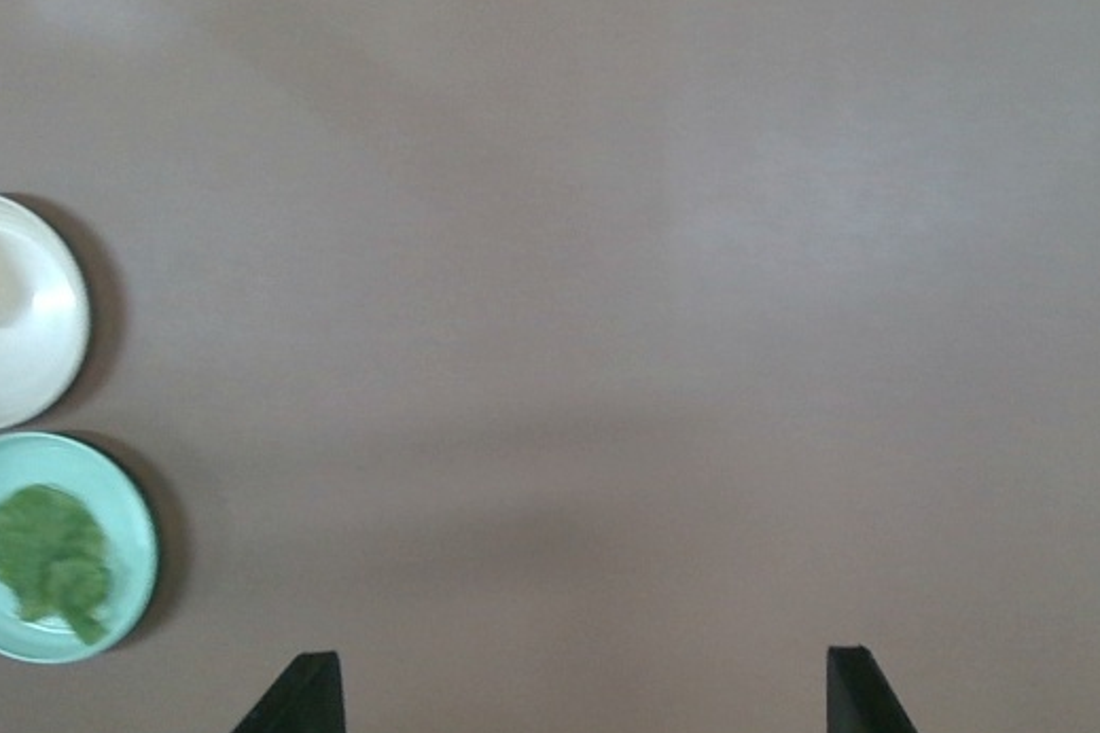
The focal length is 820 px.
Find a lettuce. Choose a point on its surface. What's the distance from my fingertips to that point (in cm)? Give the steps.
Where the fingertips would meet: at (586, 655), depth ≈ 16.4 cm
Lettuce: at (49, 549), depth ≈ 67.6 cm
Ahead = object depth - fingertip depth = 67.6 - 16.4 = 51.2 cm
Right of the fingertips ≈ -48.1 cm
Down from the fingertips ≈ 10.1 cm
Straight-line distance = √(ahead² + right² + down²) = √(51.2² + (-48.1)² + 10.1²) = 71.0 cm
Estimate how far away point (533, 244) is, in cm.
65.9
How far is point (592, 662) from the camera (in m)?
0.685
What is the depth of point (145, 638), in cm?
70.8
